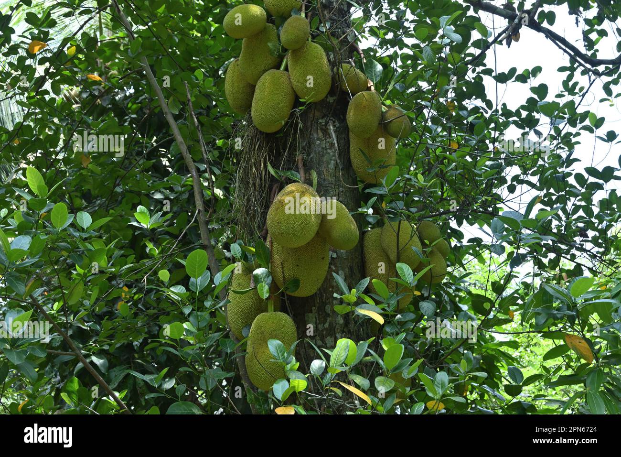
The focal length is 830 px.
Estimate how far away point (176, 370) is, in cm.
539.9
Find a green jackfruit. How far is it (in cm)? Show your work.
Pixel: (244, 302)
Endpoints: (242, 339), (246, 268)
Apparent size = √((246 - 242)² + (339 - 268)²) = 71 px
True size ≈ 35.0 cm
Depth = focal length × true size / apparent size = 830 × 35.0 / 71 = 409.2 cm
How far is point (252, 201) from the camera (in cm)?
440.9
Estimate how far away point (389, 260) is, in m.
4.321
